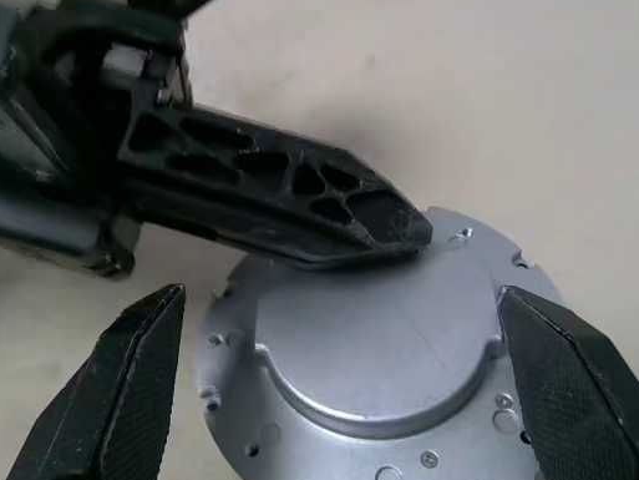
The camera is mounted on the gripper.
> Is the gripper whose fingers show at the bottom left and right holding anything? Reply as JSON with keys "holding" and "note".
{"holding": "unclear", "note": "The right finger overlaps the round grey part in view, but the left finger is apart from it, so a grip isn't evident."}
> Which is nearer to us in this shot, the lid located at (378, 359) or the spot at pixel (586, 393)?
spot at pixel (586, 393)
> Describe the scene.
A round, silver-grey metal-looking part with a raised centre and small holes and screws around its rim lies on a plain beige surface. A black mechanical arm or finger with cut-out openings reaches over it from the upper left. Two dark gripper fingers show at the lower left and right edges.
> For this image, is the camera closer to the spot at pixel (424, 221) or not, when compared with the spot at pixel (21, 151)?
no
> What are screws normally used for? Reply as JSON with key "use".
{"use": "fastening parts together"}
